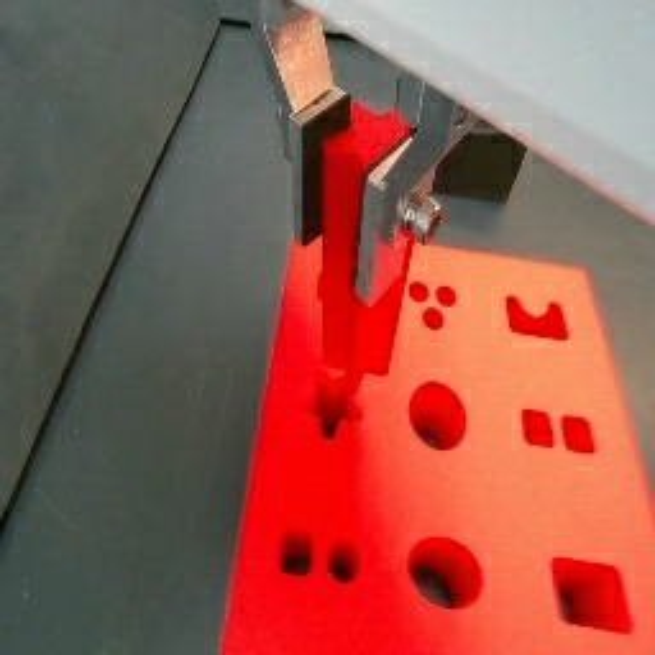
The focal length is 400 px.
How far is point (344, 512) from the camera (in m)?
0.219
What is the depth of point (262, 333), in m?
0.331
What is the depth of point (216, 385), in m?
0.308
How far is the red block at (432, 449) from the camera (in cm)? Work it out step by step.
Actual size: about 22.9 cm
Edges: (257, 449), (635, 449)
Size in the image = 635 - 257 = 378 px
Depth = focal length * actual size / size in the image = 400 * 22.9 / 378 = 24.2 cm
